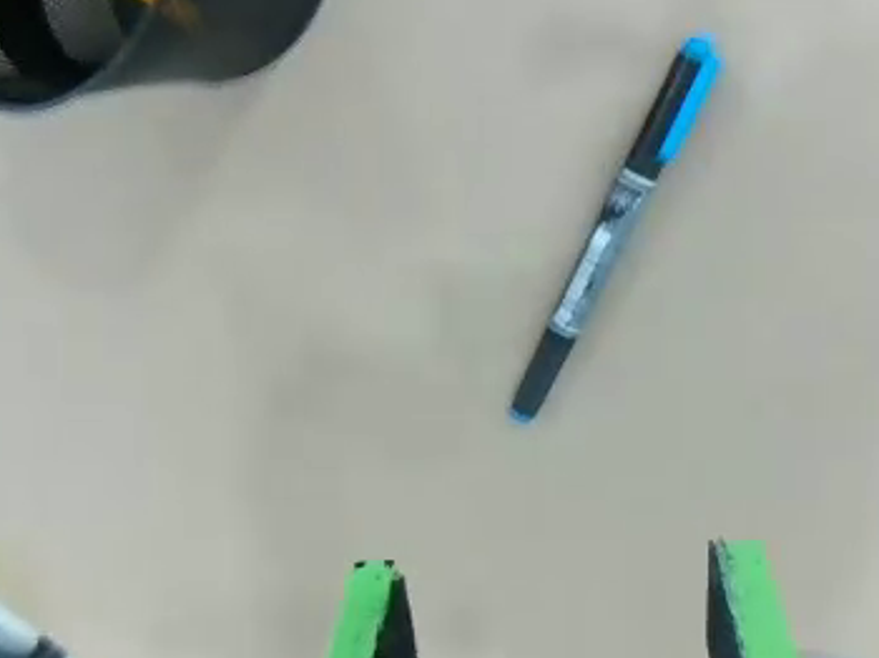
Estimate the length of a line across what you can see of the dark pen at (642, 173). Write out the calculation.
Actual size: about 13.3 cm
Opposite edges: (522, 423), (708, 39)
Apparent size = sqrt((708 - 522)^2 + (423 - 39)^2) = 427 px
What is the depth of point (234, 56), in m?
0.235
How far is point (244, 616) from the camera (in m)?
0.349
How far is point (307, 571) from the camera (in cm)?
33.5
